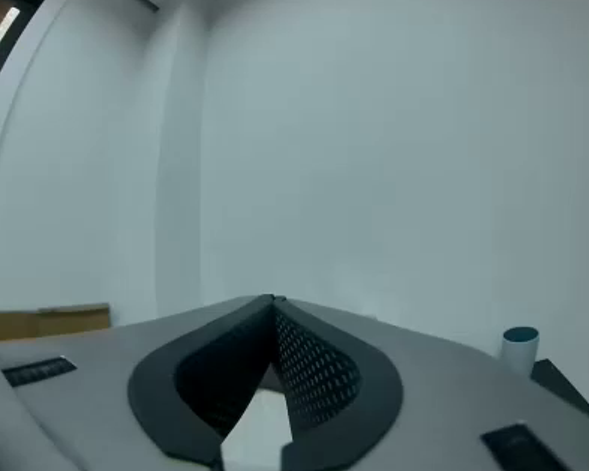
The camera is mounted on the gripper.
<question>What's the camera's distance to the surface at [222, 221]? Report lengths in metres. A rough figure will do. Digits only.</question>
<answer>0.79</answer>
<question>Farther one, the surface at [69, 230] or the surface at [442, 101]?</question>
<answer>surface at [69, 230]</answer>
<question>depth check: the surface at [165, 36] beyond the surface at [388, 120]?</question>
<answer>yes</answer>
